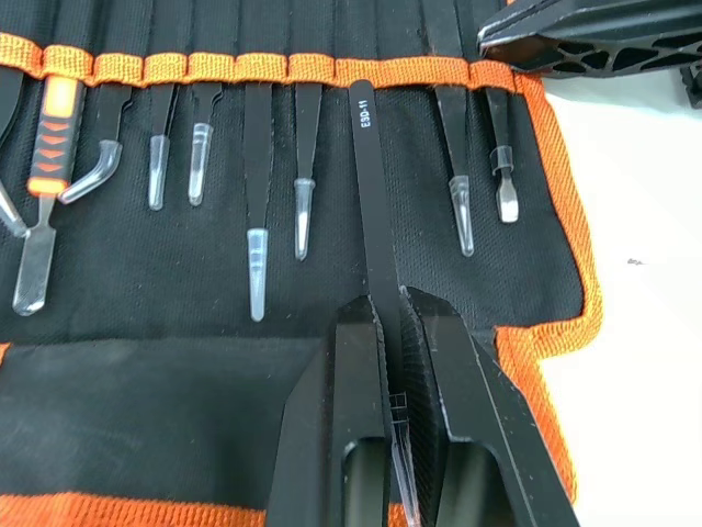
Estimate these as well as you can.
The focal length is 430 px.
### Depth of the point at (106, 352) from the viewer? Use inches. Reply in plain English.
From the lens, the point at (106, 352) is about 4.4 inches away.

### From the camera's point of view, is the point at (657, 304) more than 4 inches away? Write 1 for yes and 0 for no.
1

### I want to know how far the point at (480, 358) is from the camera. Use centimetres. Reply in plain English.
Seen from the camera, the point at (480, 358) lies at a depth of 6.9 centimetres.

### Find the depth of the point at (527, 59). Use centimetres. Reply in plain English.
The range from the camera to the point at (527, 59) is 14.3 centimetres.

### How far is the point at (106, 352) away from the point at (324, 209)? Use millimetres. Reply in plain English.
Between the point at (106, 352) and the point at (324, 209), the distance is 71 millimetres.

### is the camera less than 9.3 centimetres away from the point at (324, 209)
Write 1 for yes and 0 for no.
0

